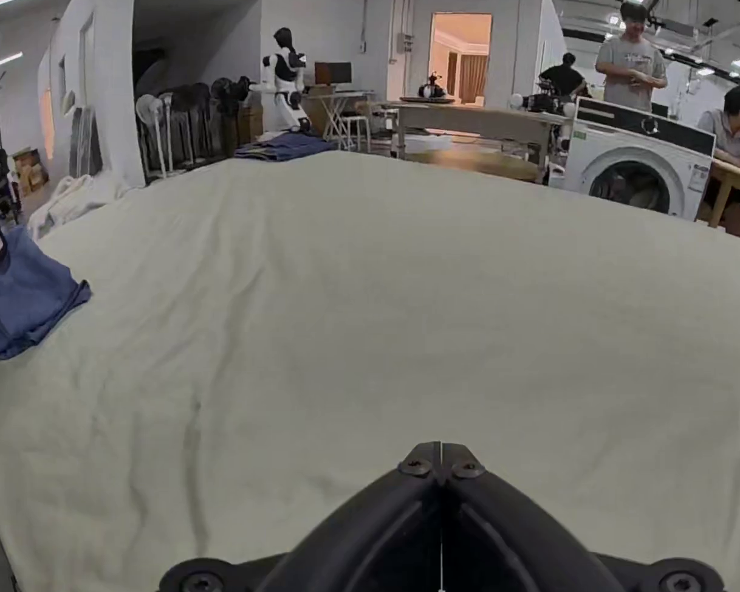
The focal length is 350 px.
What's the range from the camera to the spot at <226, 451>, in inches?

The spot at <226, 451> lies at roughly 8.5 in from the camera.

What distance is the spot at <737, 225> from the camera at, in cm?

The spot at <737, 225> lies at roughly 111.3 cm from the camera.

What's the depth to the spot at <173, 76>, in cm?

The spot at <173, 76> appears at a camera distance of 503.1 cm.

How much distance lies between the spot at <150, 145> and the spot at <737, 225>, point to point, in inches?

The segment joining the spot at <150, 145> and the spot at <737, 225> has a length of 216.5 in.

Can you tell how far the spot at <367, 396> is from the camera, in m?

The spot at <367, 396> sits 0.254 m from the camera.

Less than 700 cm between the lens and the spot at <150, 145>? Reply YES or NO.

YES

